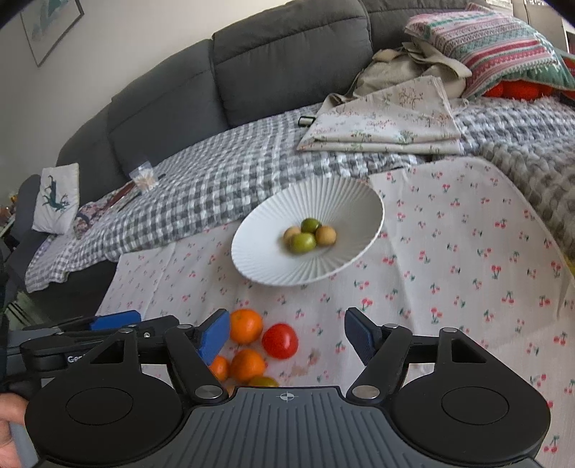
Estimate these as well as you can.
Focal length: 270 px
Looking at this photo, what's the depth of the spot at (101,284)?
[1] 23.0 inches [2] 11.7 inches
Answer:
[1]
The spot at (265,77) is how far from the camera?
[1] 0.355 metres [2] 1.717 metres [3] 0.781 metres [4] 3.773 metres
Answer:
[3]
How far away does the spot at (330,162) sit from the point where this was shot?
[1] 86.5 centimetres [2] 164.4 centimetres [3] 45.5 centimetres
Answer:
[3]
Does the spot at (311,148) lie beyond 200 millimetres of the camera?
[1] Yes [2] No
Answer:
[1]
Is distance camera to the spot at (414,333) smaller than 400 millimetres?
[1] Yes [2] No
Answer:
[1]
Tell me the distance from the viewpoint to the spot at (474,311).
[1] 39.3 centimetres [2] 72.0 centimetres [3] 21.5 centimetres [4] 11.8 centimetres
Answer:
[3]
